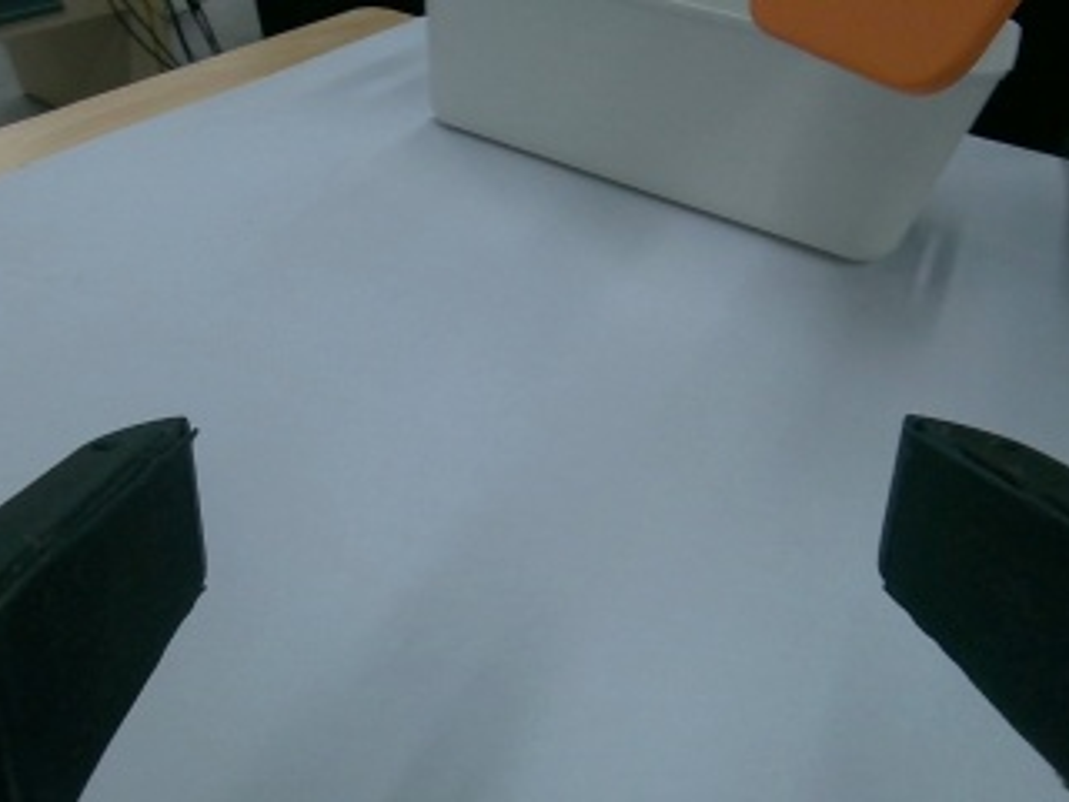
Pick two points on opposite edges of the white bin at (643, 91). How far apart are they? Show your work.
True size ≈ 25.9 cm
Edge pixels: (431, 98), (953, 143)
Size in pixels = sqrt((953 - 431)^2 + (143 - 98)^2) = 524 px
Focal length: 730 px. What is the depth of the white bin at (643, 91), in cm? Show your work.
Depth = focal length * true size / size in pixels = 730 * 25.9 / 524 = 36.1 cm
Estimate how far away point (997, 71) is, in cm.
27.5
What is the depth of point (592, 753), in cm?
17.7
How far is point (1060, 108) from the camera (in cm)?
48.8
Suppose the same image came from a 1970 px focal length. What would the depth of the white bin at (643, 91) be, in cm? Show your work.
Depth = focal length * true size / size in pixels = 1970 * 25.9 / 524 = 97.4 cm
